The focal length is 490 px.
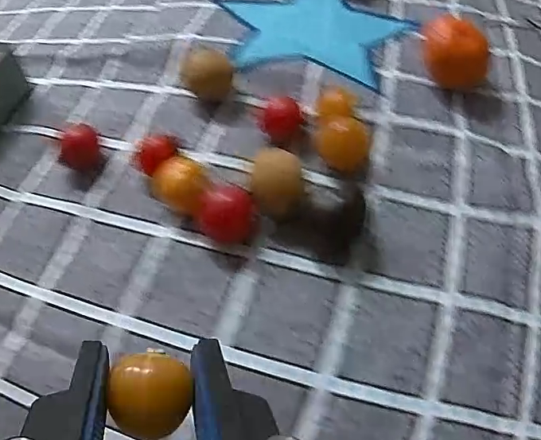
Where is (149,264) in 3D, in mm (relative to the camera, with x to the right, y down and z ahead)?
(-48, 18, 188)

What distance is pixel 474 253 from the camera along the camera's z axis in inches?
7.35

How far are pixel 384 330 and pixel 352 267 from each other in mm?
28

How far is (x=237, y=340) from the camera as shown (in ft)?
0.556

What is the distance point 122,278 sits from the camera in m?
0.185

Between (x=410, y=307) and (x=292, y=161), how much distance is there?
0.071 metres

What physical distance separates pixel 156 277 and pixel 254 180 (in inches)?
2.11

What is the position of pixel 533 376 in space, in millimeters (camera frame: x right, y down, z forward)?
(101, 54, 156)

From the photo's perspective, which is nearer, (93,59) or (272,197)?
(272,197)

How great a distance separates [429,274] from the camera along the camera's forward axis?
0.182m

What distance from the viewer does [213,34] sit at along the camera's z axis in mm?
275

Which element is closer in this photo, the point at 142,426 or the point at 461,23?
the point at 142,426

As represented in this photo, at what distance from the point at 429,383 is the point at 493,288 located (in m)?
0.048

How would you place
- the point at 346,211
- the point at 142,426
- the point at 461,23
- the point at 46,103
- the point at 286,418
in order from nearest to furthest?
the point at 142,426, the point at 286,418, the point at 346,211, the point at 461,23, the point at 46,103

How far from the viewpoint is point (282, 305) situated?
177 mm

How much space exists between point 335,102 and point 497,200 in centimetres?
8.5

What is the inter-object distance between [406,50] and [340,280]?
0.152m

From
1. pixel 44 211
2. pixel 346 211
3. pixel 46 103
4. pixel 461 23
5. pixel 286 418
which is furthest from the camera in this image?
pixel 46 103

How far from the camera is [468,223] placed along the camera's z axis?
19.5 cm

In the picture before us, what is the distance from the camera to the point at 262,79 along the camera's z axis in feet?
0.811

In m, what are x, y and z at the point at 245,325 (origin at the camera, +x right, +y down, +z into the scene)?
(-0.008, 0.038, 0.173)

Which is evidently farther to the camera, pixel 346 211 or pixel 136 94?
pixel 136 94

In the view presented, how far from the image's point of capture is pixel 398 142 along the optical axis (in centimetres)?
22.1
